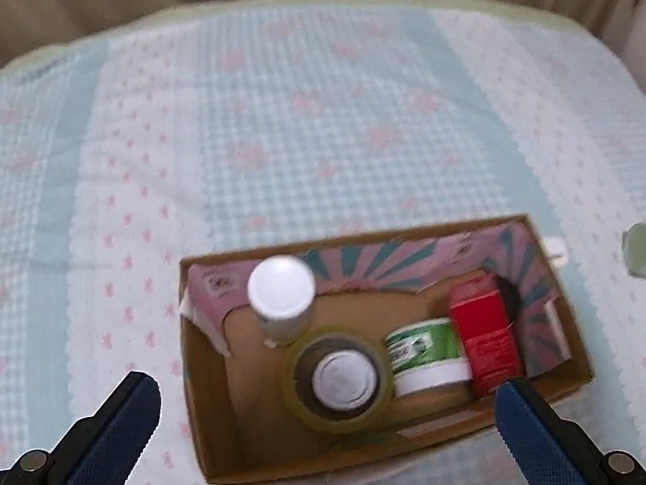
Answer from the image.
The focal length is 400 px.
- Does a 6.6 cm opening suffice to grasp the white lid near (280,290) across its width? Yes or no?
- yes
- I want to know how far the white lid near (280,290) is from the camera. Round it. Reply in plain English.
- 28 cm, roughly.
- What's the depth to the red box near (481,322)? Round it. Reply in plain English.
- Somewhere near 31 cm.
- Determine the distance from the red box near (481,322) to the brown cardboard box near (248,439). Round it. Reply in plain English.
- They're about 23 cm apart.
